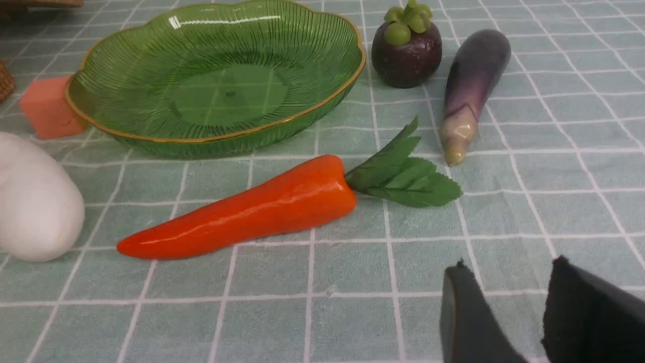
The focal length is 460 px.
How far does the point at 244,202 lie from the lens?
275mm

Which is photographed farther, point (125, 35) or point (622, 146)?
point (125, 35)

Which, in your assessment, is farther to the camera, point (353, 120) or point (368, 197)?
point (353, 120)

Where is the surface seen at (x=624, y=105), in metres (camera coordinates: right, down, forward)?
(0.243, -0.070, 0.381)

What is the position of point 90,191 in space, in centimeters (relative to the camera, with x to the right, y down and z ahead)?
(-17.5, 0.2, 33.2)

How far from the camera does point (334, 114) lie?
0.390m

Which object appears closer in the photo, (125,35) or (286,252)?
(286,252)

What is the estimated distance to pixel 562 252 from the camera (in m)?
0.271

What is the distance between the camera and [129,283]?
0.885ft

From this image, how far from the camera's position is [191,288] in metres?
0.265

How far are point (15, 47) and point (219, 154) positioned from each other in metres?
0.360

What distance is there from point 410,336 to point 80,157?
11.10 inches

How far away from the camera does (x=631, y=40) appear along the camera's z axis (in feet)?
1.531

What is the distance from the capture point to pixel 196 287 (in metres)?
0.265

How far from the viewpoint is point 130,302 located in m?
0.261

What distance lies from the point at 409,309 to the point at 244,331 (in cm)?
8.9

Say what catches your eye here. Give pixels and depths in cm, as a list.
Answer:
- round dark purple mangosteen (405, 50): 38.9 cm
- orange-red toy carrot (252, 212): 27.2 cm
- long dark purple eggplant (471, 76): 36.4 cm
- white oblong radish (36, 201): 25.7 cm
- small orange cube (47, 111): 37.0 cm

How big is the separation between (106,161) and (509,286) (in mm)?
298
